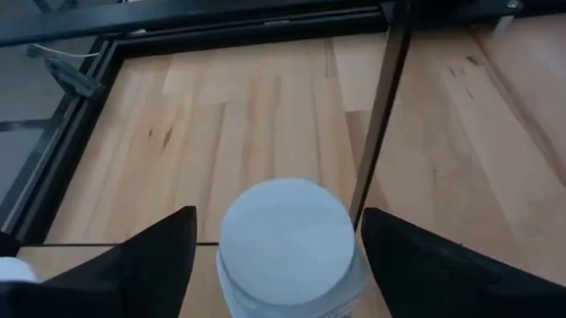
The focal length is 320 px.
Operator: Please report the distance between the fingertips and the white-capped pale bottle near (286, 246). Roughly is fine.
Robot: 29 mm
